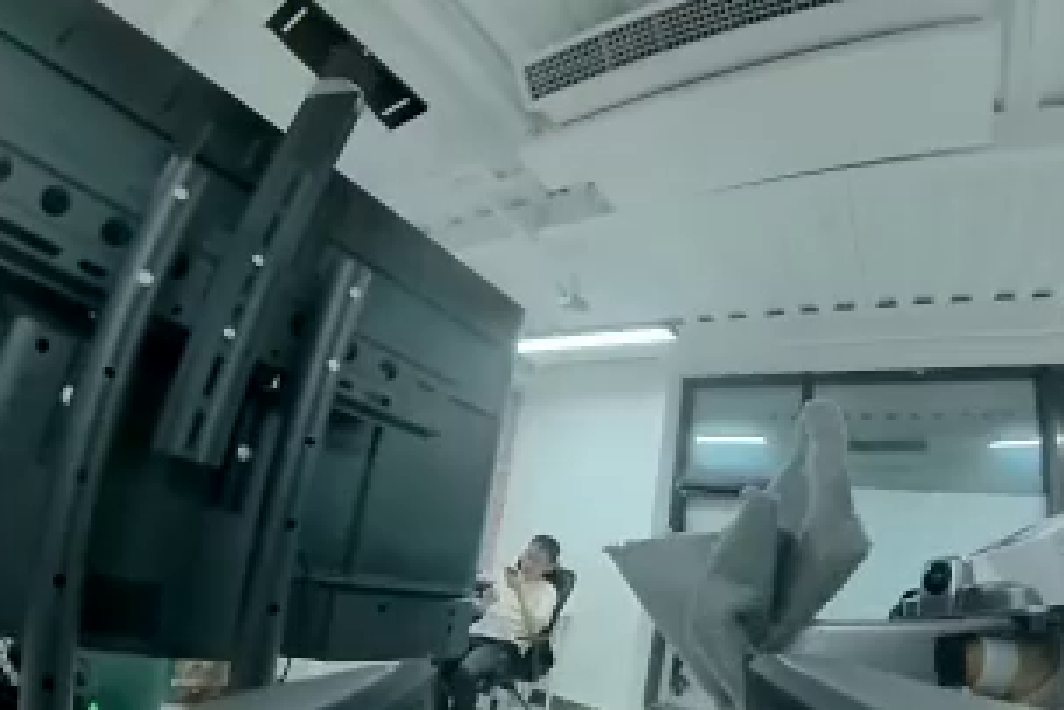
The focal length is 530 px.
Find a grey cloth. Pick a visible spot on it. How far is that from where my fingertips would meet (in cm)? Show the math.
Where the fingertips would meet: pixel (627, 649), depth ≈ 11.0 cm
Grey cloth: pixel (729, 596), depth ≈ 16.7 cm
Ahead = object depth - fingertip depth = 16.7 - 11.0 = 5.7 cm
Right of the fingertips ≈ 3.8 cm
Down from the fingertips ≈ 1.0 cm
Total distance = sqrt(ahead^2 + right^2 + down^2) = sqrt(5.7^2 + 3.8^2 + 1.0^2) = 6.9 cm
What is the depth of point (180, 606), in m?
0.48
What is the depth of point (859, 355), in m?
3.53
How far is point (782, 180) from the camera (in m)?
1.96
